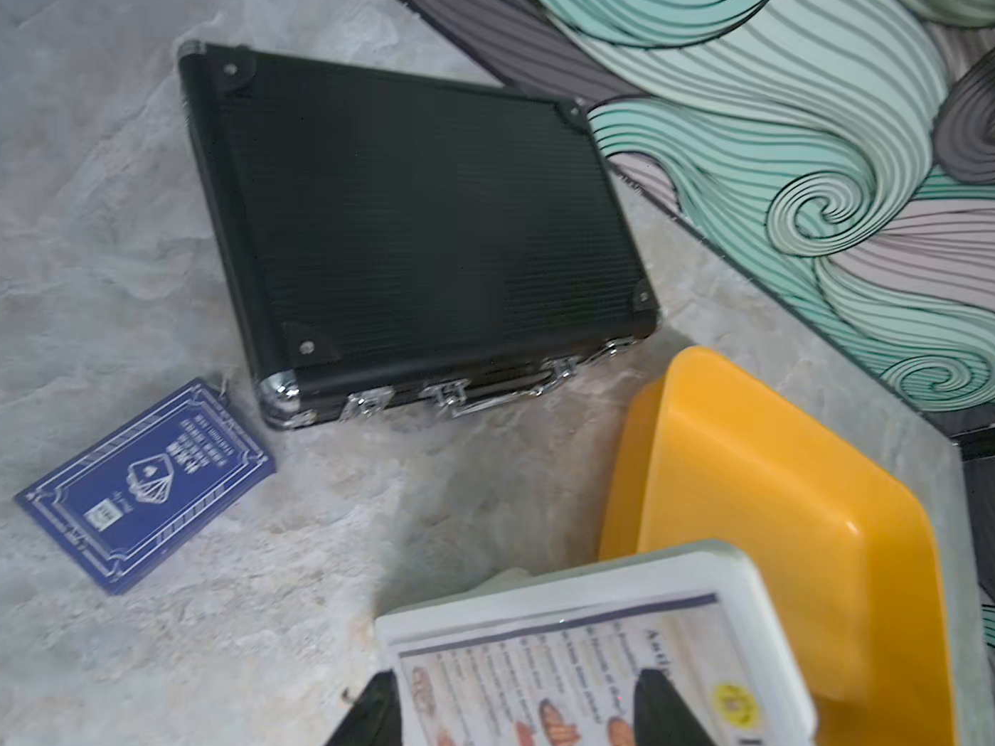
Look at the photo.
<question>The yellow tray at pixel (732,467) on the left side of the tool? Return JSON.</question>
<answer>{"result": false}</answer>
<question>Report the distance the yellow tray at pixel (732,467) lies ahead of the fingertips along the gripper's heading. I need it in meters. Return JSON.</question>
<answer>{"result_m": 0.324}</answer>
